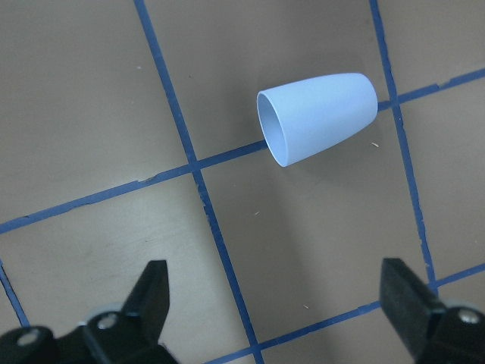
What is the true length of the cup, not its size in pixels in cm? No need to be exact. about 12 cm
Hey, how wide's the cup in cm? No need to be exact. about 7 cm
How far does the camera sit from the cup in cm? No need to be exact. about 32 cm
